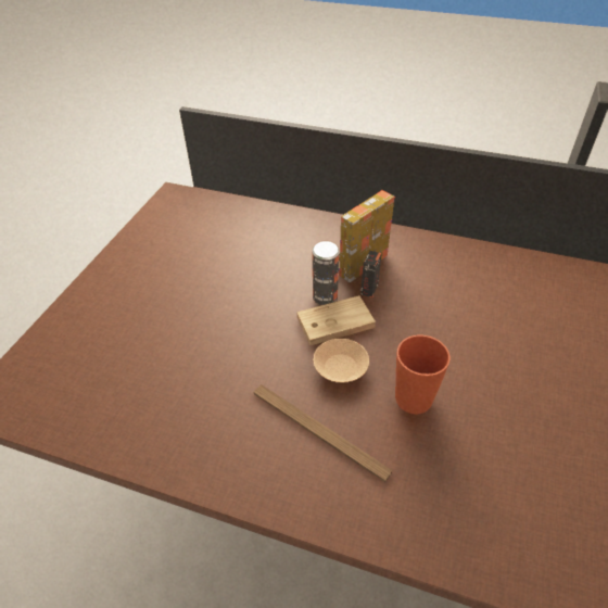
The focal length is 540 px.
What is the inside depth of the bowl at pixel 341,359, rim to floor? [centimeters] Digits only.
2.2
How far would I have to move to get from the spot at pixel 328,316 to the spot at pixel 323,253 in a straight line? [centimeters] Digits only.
13.0
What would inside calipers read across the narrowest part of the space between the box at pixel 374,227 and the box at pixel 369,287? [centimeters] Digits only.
2.4
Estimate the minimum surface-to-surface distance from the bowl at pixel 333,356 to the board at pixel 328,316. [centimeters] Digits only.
2.2
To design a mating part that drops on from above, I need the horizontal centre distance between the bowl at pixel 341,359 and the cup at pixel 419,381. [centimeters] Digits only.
14.5
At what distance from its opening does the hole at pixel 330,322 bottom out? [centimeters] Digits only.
0.7
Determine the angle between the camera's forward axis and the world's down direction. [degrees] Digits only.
45
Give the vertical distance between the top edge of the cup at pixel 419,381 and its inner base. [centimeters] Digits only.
11.7
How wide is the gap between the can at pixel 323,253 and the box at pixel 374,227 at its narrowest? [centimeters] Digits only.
4.5
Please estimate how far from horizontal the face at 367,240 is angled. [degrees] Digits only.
90
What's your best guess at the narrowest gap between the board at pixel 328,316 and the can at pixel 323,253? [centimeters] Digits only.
0.8
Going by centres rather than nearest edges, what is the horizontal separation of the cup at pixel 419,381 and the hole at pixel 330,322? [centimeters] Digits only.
22.2
